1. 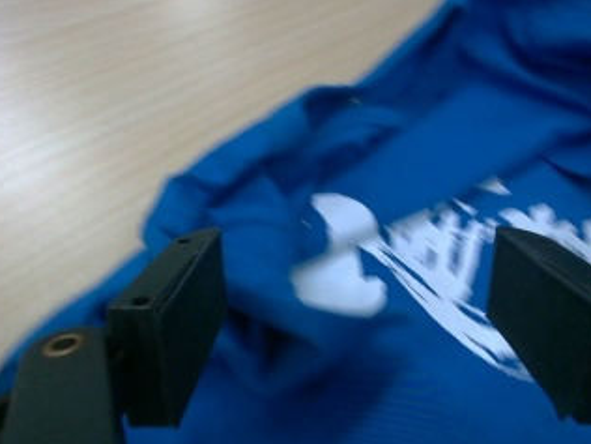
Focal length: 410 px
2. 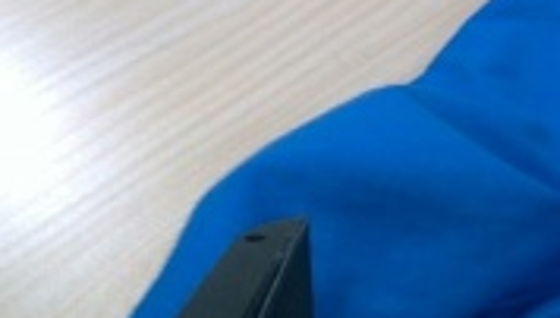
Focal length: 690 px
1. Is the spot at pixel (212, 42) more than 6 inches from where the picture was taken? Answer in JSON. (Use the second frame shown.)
{"result": true}
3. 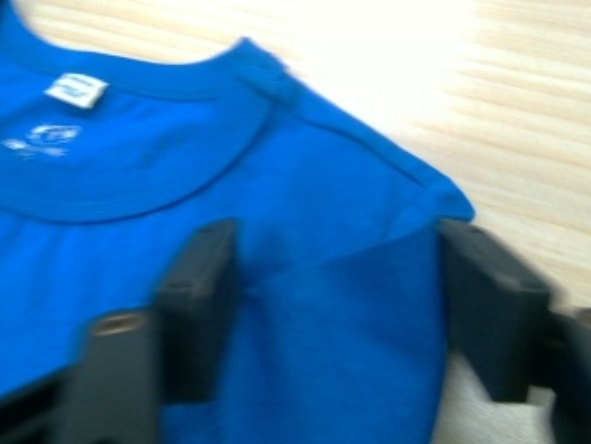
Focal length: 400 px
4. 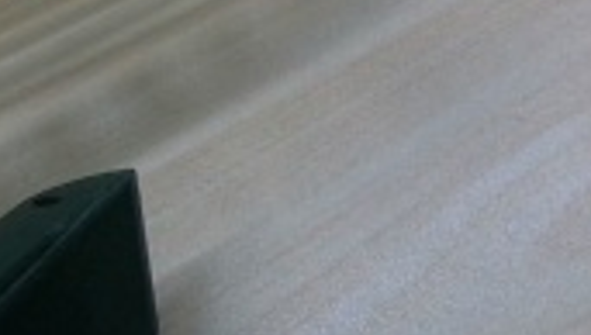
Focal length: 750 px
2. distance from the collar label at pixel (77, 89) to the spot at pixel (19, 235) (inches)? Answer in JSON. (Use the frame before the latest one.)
{"result_in": 2.3}
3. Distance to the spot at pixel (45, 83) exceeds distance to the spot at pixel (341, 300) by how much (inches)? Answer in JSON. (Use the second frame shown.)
{"result_in": 5.4}
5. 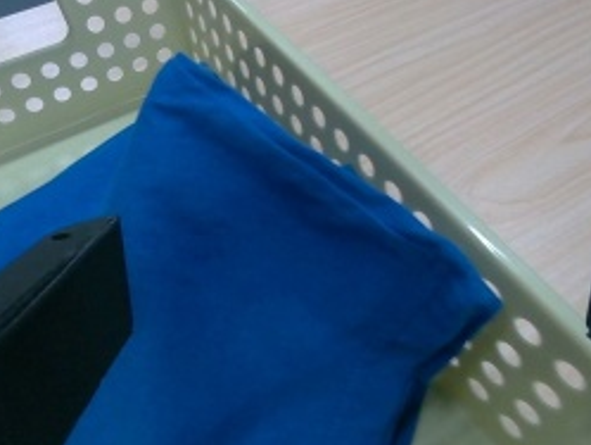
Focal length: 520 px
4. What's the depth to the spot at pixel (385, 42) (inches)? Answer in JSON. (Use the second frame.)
{"result_in": 10.9}
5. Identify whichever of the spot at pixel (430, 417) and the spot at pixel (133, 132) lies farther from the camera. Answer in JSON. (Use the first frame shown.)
{"result": "spot at pixel (133, 132)"}
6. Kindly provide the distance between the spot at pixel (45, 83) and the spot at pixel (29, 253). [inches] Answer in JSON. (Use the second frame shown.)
{"result_in": 3.3}
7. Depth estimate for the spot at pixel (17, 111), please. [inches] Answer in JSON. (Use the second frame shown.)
{"result_in": 11.6}
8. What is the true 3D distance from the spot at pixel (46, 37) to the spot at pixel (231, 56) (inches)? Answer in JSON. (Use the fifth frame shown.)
{"result_in": 7.0}
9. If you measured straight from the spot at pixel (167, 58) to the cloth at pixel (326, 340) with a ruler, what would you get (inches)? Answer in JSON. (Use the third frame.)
{"result_in": 5.2}
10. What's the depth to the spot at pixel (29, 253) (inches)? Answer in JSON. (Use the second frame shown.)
{"result_in": 9.7}
